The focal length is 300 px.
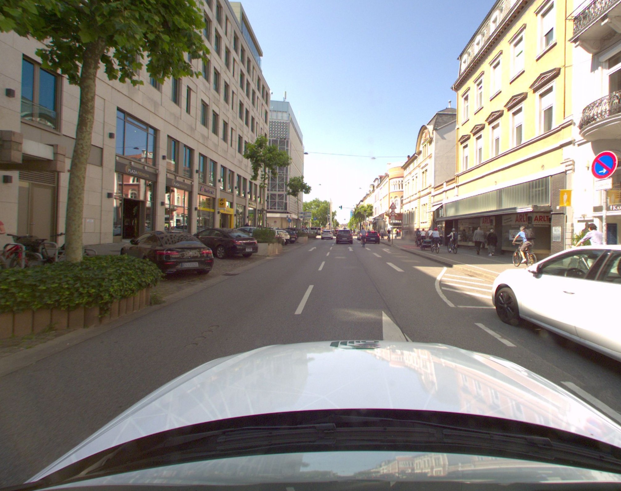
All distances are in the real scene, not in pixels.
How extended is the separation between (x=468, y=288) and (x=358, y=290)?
311 centimetres

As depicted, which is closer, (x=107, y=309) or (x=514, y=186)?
(x=107, y=309)

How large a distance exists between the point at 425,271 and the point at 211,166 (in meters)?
26.7

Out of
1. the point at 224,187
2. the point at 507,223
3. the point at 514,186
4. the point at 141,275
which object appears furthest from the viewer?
the point at 224,187

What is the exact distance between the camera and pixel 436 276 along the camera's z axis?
10.0 metres

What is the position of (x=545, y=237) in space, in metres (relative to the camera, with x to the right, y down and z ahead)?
(12.60, -0.38, 14.43)

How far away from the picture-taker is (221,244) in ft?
50.6

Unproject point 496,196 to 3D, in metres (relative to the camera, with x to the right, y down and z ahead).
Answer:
(12.34, -3.19, 18.11)

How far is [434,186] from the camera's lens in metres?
32.3

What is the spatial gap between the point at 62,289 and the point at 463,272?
11646 mm

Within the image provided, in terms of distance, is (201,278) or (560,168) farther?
(560,168)

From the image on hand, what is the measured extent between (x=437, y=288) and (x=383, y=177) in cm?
7167

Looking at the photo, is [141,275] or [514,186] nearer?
[141,275]

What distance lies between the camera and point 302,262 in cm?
1418

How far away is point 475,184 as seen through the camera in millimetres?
21640

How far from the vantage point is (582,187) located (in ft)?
37.0

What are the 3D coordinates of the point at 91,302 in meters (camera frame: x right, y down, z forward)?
(-3.48, 0.88, 5.44)

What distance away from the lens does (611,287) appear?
2912mm

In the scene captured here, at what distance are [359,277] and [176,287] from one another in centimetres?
518

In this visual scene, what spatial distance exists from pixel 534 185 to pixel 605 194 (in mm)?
3928

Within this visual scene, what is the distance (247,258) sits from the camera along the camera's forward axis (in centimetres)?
1623

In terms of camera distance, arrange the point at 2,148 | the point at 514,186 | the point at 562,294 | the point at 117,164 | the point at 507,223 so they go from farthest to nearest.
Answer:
the point at 117,164 → the point at 507,223 → the point at 514,186 → the point at 2,148 → the point at 562,294

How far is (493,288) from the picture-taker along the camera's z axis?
5.22m
